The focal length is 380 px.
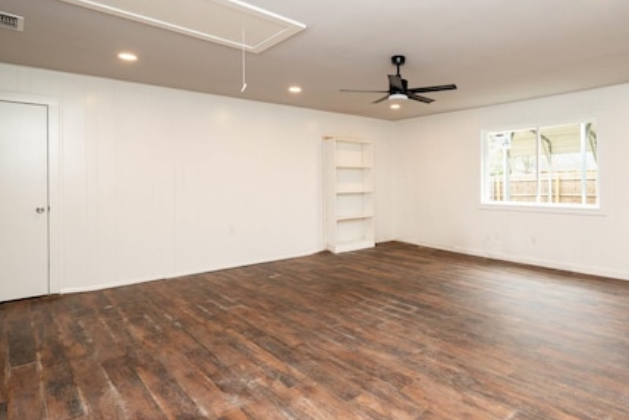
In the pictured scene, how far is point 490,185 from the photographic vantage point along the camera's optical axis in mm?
6215

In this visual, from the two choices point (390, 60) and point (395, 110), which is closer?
point (390, 60)

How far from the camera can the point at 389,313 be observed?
3.78 m

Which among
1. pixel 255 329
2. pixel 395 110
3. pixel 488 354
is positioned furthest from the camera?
pixel 395 110

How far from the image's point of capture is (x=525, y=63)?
3.68 metres

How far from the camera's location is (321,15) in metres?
2.76

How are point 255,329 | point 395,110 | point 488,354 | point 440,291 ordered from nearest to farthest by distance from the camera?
point 488,354, point 255,329, point 440,291, point 395,110

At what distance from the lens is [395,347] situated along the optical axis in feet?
9.95

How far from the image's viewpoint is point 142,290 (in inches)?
201

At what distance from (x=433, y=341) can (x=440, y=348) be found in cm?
14

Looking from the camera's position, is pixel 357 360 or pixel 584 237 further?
pixel 584 237

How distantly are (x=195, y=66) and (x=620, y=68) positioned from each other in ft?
15.6

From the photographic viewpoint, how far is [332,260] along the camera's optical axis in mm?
6325

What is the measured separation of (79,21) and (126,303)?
2.84 metres

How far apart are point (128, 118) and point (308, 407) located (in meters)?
4.44

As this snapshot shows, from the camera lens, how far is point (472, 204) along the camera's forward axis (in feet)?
20.8

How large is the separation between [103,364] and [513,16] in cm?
399

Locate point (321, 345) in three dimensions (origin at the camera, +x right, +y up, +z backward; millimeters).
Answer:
(94, -1086, -3178)

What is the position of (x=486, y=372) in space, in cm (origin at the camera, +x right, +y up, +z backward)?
(120, -111, -253)

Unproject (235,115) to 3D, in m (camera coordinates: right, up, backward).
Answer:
(-1.15, 1.47, -6.01)

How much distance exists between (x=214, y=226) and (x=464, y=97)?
13.8 ft

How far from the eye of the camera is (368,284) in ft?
15.9

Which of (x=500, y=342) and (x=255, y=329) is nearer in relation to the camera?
(x=500, y=342)
